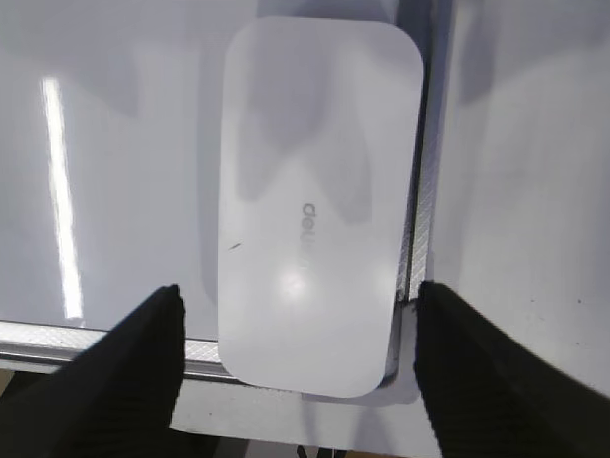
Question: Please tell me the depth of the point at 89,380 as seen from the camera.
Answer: Close to 7.8 cm.

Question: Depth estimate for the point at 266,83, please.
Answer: Around 15.0 cm.

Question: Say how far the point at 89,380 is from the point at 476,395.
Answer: Just about 6.4 cm.

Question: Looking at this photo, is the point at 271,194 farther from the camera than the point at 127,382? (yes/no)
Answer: yes

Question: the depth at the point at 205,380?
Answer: 21.1 cm or so.

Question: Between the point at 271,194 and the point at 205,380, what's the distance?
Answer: Around 9.9 cm.

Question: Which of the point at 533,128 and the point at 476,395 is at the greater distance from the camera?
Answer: The point at 533,128, it's more distant.

